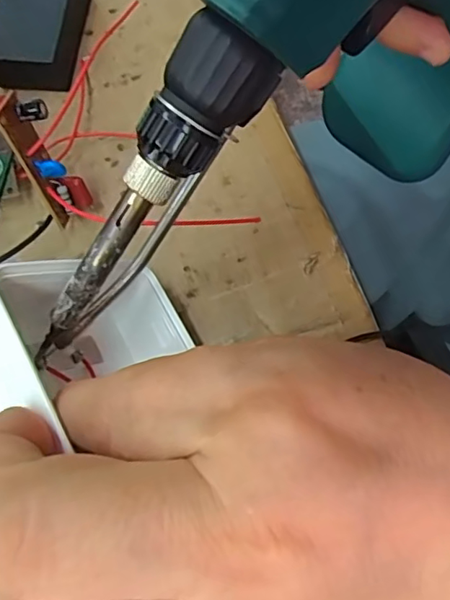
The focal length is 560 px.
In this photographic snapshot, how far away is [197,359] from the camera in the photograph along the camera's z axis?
0.365 feet

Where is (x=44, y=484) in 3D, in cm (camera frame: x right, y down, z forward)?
(-2.9, 3.0, 9.4)

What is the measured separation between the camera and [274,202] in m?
0.198

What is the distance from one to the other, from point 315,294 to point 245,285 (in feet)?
0.079

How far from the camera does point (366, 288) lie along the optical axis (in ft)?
1.379

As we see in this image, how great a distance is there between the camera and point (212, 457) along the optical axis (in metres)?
0.098

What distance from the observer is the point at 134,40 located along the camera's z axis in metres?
0.227

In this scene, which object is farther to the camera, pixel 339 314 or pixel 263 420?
pixel 339 314

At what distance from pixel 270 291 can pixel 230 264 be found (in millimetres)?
17

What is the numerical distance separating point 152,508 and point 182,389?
2.3 centimetres

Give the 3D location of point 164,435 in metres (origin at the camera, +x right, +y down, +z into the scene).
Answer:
(-0.011, 0.025, 0.106)

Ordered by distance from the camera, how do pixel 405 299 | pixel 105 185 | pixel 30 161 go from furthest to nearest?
pixel 405 299 → pixel 105 185 → pixel 30 161

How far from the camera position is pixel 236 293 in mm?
191

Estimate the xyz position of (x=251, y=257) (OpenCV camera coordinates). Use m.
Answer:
(0.009, -0.015, 0.194)

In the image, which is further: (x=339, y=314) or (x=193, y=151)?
(x=339, y=314)

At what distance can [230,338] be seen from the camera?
18.6 centimetres

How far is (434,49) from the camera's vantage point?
180 mm

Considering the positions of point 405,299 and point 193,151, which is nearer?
point 193,151

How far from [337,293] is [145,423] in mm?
97

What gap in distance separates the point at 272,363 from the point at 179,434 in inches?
0.85

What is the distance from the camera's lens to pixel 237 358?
0.107m

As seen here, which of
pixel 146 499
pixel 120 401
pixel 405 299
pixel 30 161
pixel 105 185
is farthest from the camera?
pixel 405 299

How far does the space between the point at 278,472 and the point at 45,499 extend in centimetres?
3.7
